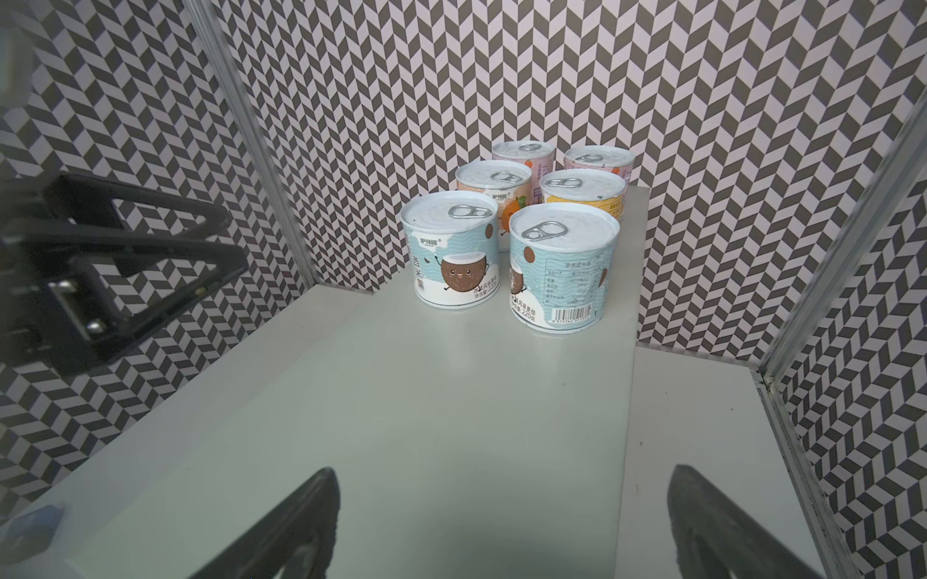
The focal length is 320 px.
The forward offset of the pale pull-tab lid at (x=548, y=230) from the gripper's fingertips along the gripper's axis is 15 cm.
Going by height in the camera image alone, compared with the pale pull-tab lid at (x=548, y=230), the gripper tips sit lower.
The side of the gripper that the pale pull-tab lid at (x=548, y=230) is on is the right.
